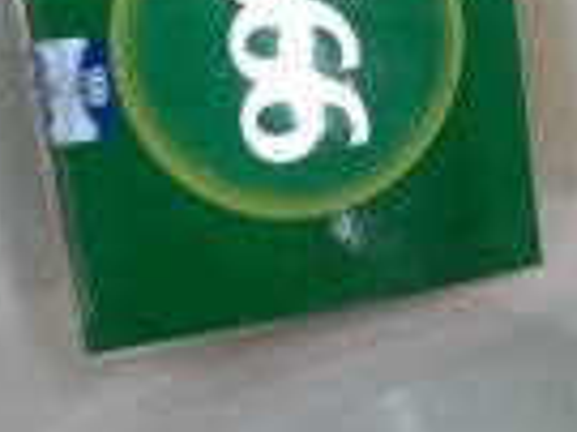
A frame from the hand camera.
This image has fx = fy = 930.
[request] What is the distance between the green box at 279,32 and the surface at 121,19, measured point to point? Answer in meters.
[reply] about 0.024 m
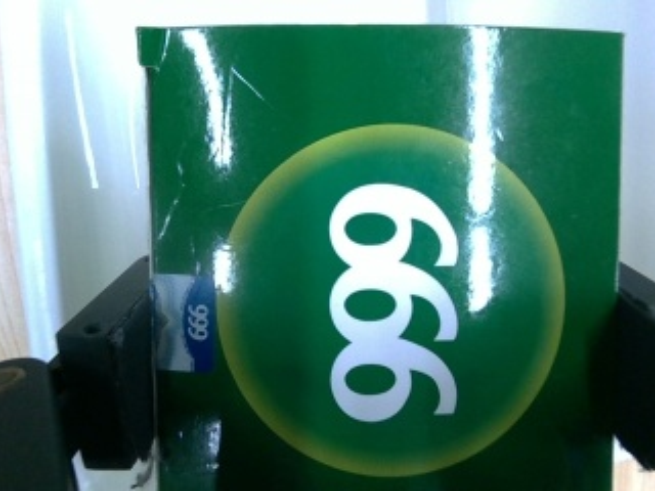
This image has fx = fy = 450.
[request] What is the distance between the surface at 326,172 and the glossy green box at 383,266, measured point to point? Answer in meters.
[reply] about 0.017 m
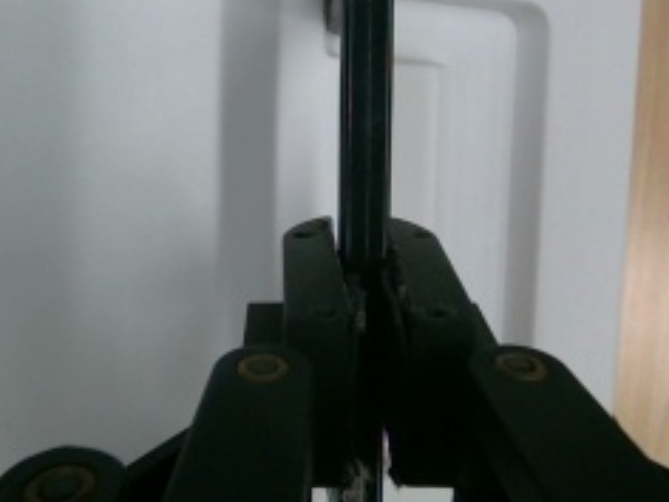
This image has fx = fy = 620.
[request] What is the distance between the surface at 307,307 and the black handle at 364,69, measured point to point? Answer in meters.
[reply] about 0.035 m
